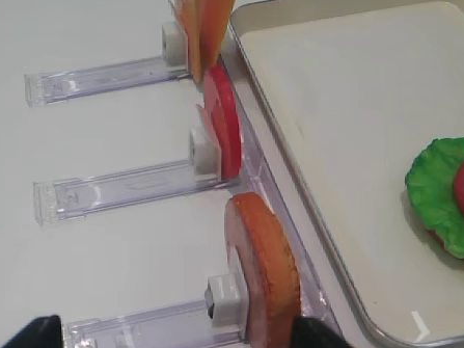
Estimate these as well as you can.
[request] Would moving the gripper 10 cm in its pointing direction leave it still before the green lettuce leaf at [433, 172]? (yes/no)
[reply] Yes
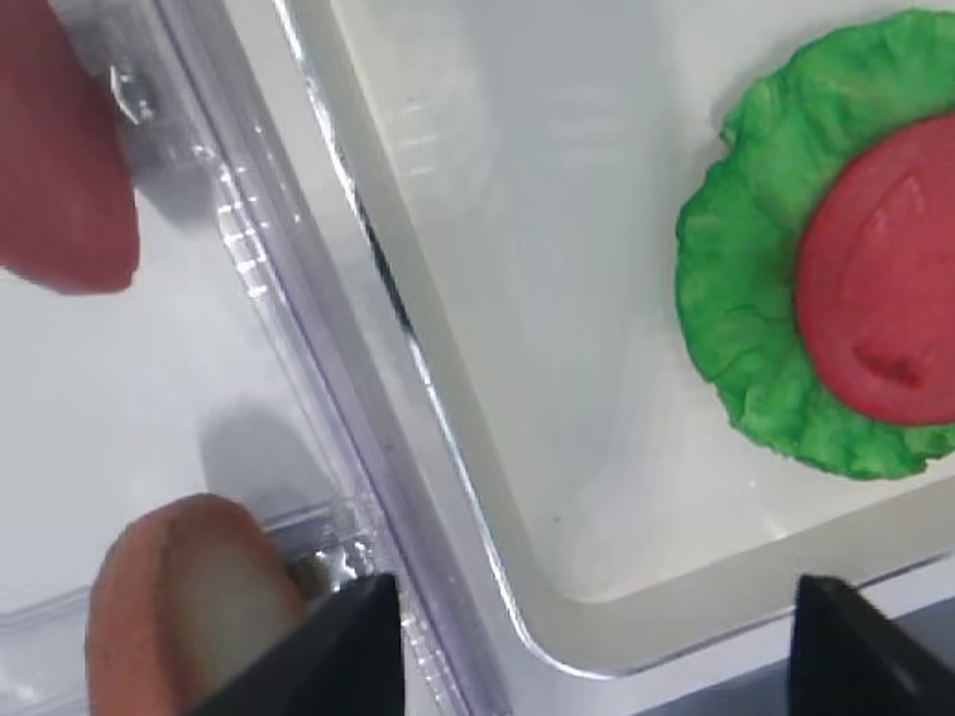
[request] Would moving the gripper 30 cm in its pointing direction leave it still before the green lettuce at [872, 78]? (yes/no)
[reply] No
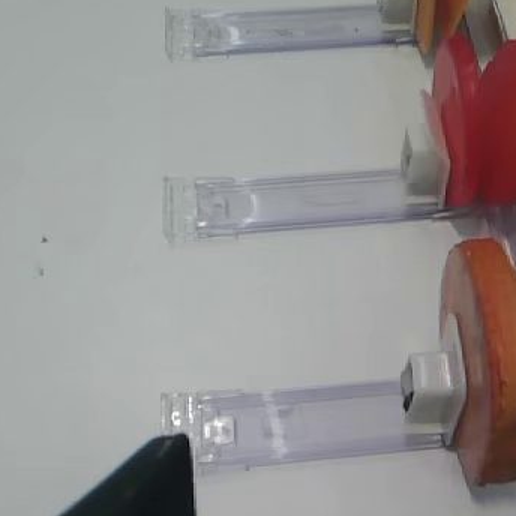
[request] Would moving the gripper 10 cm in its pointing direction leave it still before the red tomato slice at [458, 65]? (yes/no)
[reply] Yes
